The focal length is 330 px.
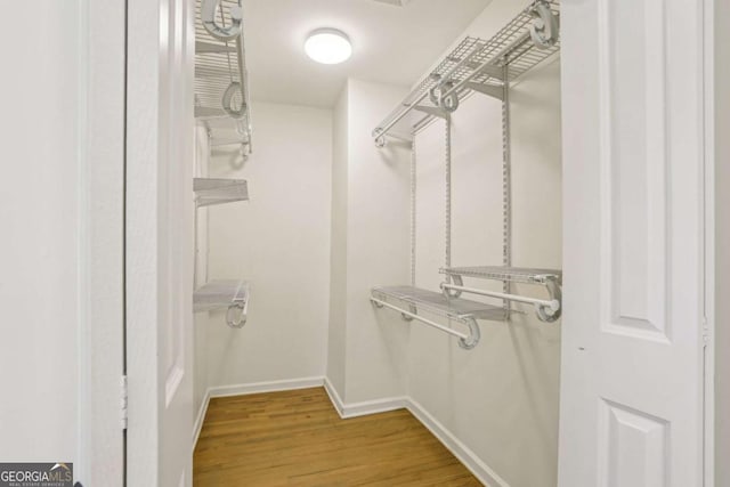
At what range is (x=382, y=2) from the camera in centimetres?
164

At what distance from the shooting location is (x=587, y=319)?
86 cm

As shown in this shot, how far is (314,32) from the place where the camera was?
1919mm

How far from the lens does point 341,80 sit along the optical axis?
2473 mm

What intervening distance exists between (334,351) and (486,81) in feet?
7.08

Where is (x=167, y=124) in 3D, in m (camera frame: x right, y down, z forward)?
(-0.32, -0.19, 0.54)

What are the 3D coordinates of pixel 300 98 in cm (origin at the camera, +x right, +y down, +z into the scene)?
(-54, -121, 274)

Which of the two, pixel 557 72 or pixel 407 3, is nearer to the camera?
pixel 557 72

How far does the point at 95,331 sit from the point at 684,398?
1068mm

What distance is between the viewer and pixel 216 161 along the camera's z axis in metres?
2.61

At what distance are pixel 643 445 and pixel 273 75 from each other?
269 centimetres

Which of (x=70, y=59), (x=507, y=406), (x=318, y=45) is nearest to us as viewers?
(x=70, y=59)

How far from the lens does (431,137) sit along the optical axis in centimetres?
229

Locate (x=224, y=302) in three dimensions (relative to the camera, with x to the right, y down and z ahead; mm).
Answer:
(-642, 270, 1492)

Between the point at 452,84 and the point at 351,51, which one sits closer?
the point at 452,84

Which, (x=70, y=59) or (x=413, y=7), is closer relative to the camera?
(x=70, y=59)

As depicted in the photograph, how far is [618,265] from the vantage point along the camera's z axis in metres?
0.80

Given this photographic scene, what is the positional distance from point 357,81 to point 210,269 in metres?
1.87

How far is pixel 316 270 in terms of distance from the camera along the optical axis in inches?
114

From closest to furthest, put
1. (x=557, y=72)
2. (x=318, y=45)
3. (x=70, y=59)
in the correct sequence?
(x=70, y=59), (x=557, y=72), (x=318, y=45)

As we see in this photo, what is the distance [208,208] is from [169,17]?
2214mm

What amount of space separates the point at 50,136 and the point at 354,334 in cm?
216

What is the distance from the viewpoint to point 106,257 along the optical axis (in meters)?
0.46
